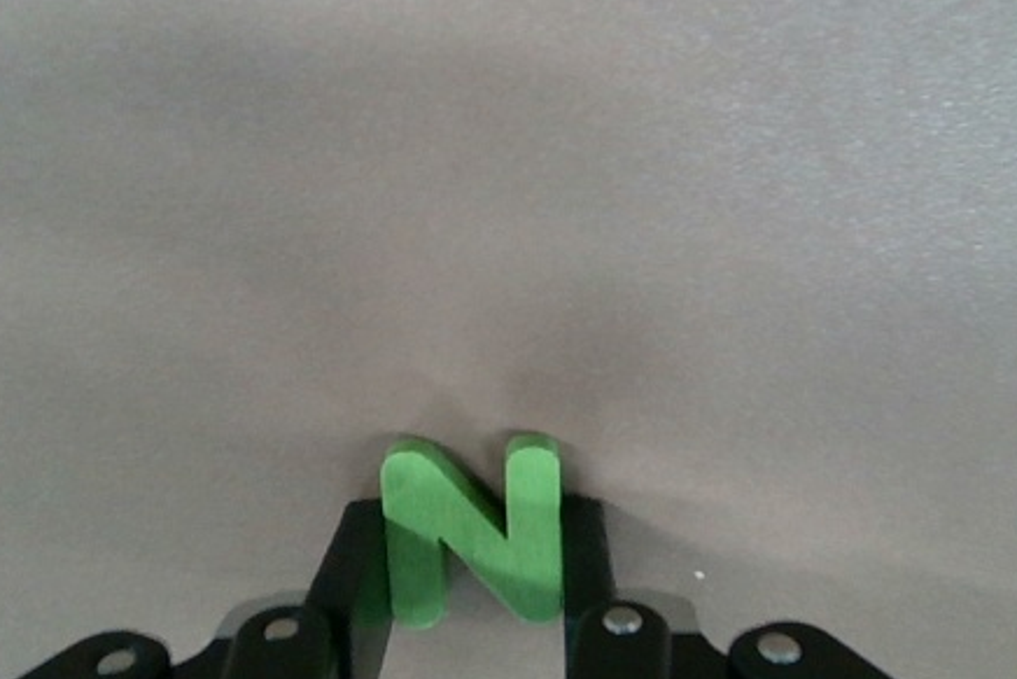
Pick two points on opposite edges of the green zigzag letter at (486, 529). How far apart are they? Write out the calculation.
True size ≈ 2.9 cm
Endpoints: (387, 534), (560, 527)
Apparent size = √((560 - 387)² + (534 - 527)²) = 173 px
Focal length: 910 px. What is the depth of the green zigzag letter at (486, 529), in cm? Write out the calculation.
Depth = focal length · true size / apparent size = 910 · 2.9 / 173 = 15.3 cm
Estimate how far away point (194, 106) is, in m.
0.150
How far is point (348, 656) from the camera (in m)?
0.123
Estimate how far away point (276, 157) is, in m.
0.151
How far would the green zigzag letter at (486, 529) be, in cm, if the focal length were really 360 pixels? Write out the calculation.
Depth = focal length · true size / apparent size = 360 · 2.9 / 173 = 6.0 cm
